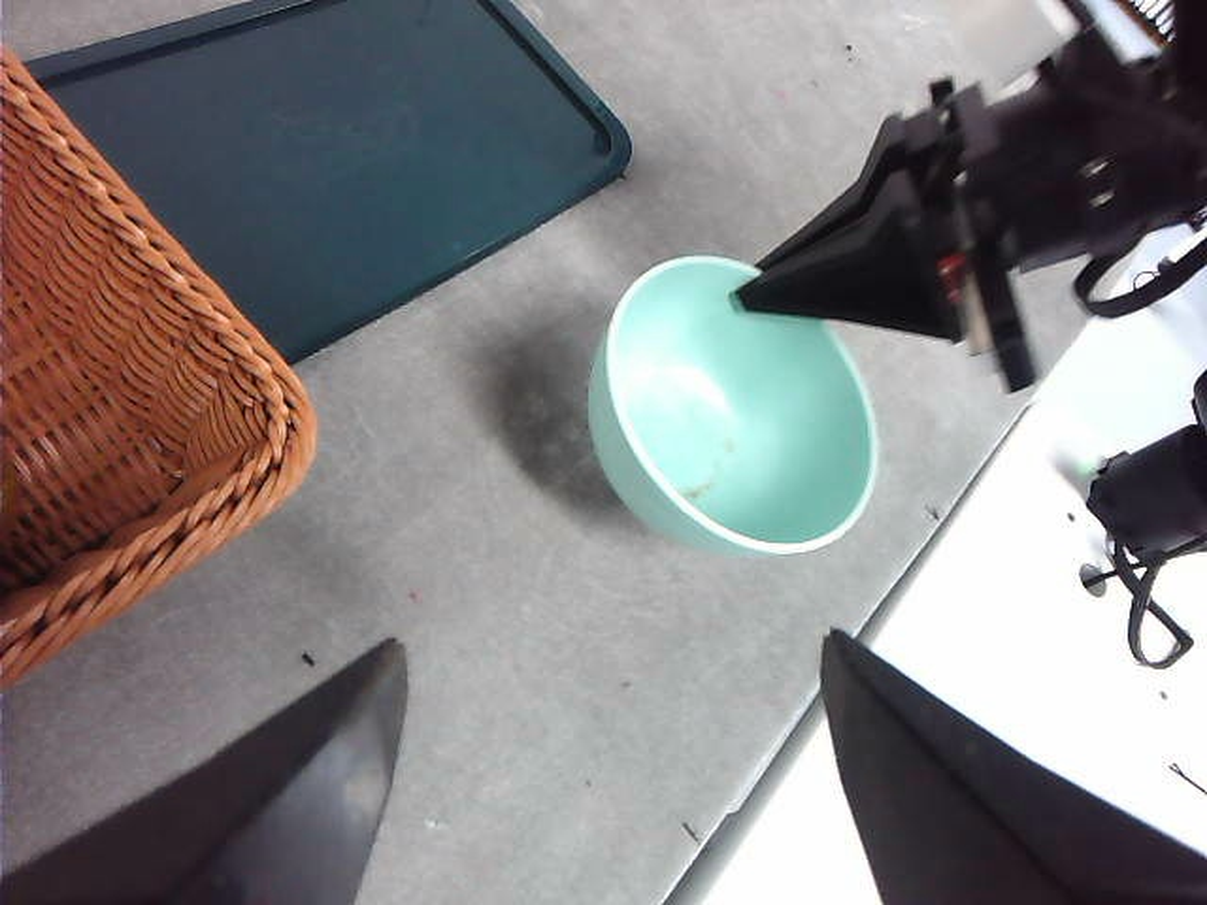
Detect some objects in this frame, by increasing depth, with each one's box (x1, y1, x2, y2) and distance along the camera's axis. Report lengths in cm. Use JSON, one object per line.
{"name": "brown wicker basket", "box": [0, 51, 317, 686], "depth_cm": 30.2}
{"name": "dark green tray", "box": [30, 0, 630, 360], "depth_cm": 39.0}

